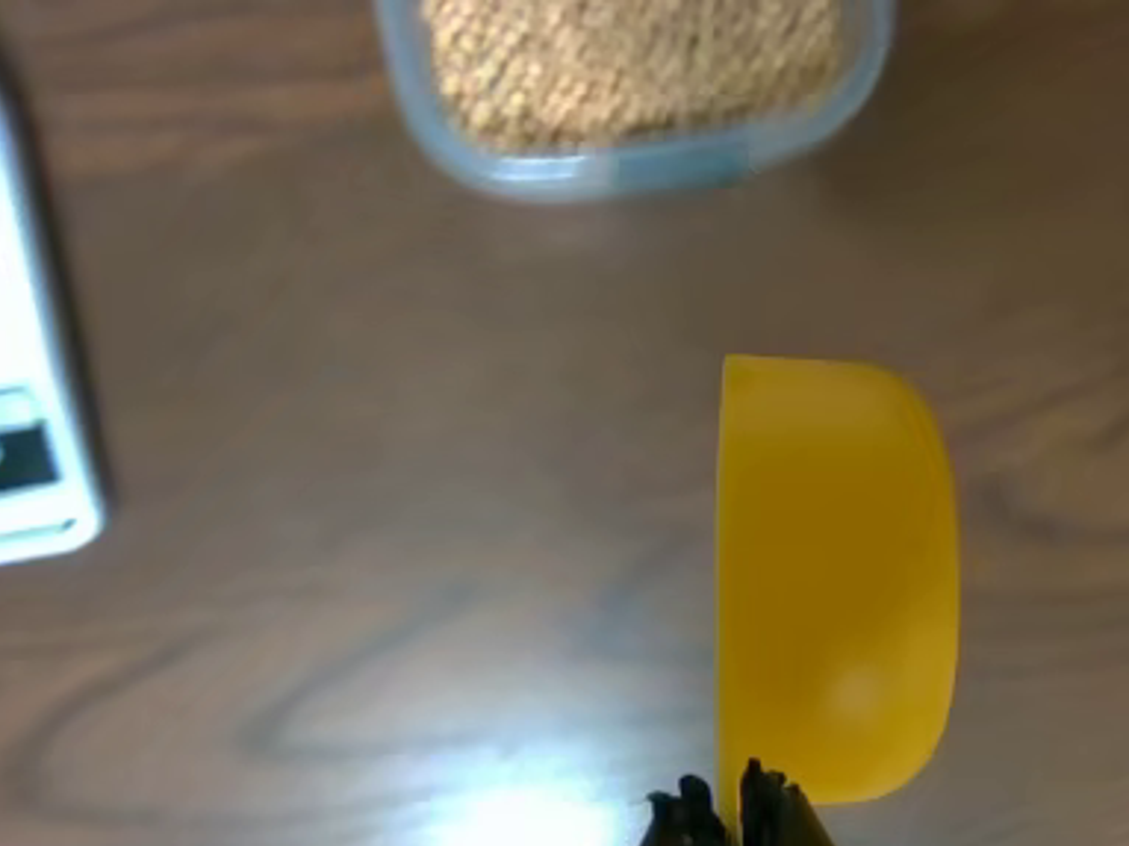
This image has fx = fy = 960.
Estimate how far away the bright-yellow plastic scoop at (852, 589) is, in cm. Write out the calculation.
Actual size ≈ 2.8 cm
Edges: (720, 589), (956, 589)
Size in the image = 956 - 720 = 236 px
Distance from the camera = focal length × actual size / size in the image = 960 × 2.8 / 236 = 11.4 cm
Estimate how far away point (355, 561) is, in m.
0.379
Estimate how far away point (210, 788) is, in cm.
38.1
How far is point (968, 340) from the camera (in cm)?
38.7
